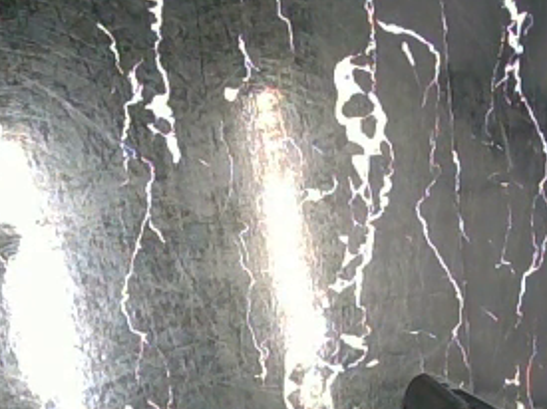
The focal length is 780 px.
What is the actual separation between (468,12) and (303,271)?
14.3 centimetres

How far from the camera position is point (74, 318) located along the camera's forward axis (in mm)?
287

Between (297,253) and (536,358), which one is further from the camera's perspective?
(536,358)

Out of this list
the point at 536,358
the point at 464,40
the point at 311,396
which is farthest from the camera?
the point at 536,358

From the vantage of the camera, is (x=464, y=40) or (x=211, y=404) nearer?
(x=211, y=404)

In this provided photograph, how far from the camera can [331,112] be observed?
13.43 inches

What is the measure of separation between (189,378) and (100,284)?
5.7 centimetres

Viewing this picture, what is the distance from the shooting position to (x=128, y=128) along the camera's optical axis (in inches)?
11.59

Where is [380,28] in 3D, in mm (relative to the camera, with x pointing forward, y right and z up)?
(351, 45, 75)

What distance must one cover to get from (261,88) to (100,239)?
0.298ft

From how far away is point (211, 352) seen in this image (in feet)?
1.044

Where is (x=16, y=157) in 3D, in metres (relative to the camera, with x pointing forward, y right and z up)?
(0.273, -0.092, 0.017)

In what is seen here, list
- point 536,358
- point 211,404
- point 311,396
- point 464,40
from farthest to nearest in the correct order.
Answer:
point 536,358 > point 464,40 > point 311,396 > point 211,404

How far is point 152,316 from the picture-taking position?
30.3cm

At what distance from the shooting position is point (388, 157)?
1.176 ft

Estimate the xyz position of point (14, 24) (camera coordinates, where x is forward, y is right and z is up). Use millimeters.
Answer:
(271, -91, 63)

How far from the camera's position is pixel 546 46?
0.403 metres

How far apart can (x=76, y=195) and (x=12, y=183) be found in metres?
0.024

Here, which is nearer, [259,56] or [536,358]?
[259,56]

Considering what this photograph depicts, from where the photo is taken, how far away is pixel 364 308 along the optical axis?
1.172ft

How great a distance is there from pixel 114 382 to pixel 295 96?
0.456 feet

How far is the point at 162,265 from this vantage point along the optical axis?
0.305 m
